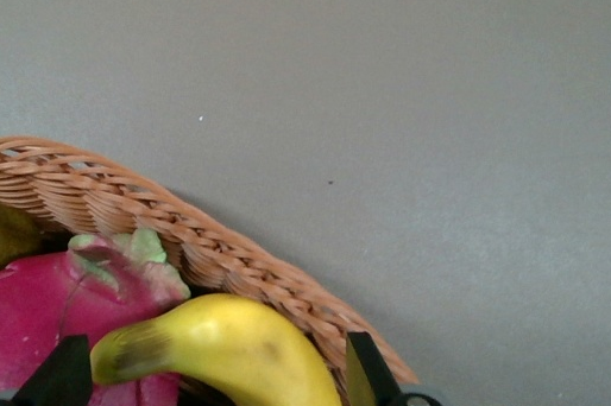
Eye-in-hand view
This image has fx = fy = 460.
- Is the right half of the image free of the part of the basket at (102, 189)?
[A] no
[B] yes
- B
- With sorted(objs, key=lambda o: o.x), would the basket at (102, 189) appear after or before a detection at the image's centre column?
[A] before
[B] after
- A
